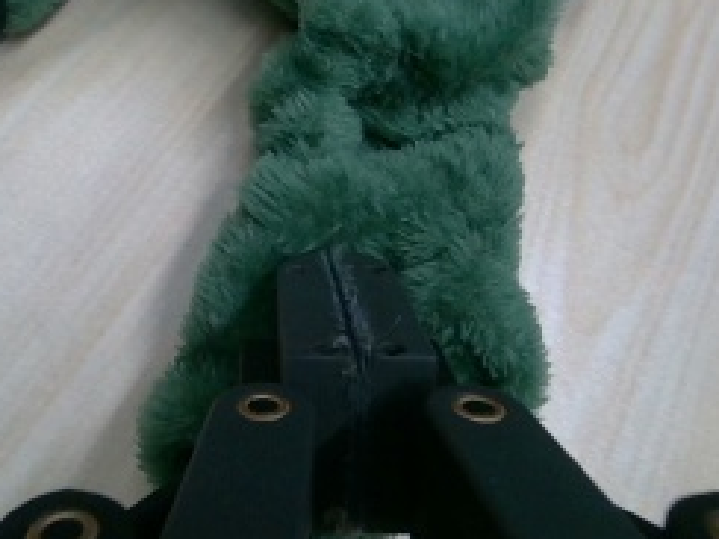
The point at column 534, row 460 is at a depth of 63 mm.
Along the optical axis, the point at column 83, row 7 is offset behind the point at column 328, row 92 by 22 mm.
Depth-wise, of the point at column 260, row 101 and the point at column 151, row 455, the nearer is the point at column 151, row 455.
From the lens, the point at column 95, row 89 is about 120 mm away.
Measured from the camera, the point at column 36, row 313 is 101 mm away.
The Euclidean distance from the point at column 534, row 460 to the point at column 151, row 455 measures 49 mm.
